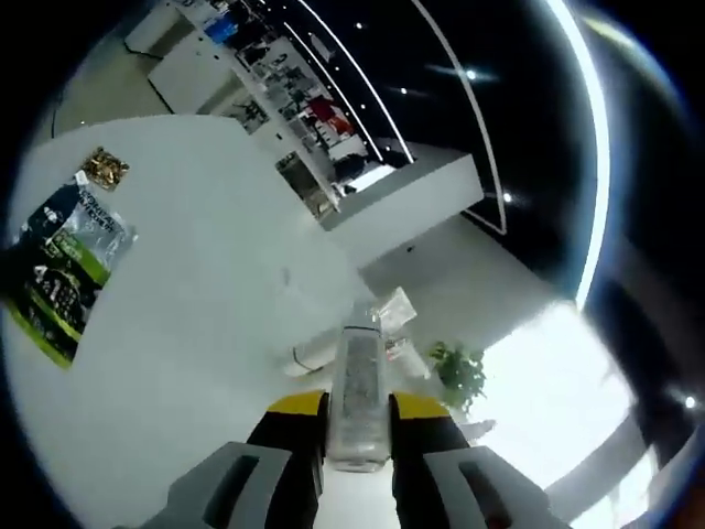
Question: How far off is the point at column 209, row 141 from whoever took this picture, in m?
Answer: 0.377 m.

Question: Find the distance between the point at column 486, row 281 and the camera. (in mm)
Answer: 2687 mm.

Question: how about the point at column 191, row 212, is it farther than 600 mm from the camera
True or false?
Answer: False.

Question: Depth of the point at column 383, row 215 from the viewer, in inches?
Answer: 103.8 in.

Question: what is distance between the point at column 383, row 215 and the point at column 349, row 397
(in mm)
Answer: 2714 mm.

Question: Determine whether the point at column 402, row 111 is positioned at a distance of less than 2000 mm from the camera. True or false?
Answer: False.

